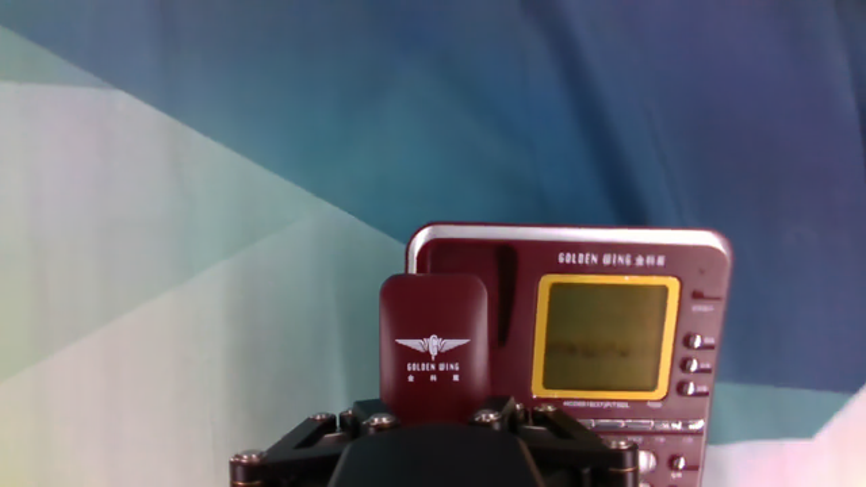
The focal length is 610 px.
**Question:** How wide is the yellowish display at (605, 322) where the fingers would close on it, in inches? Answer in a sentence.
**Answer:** The yellowish display at (605, 322) measures 2.8 inches across.

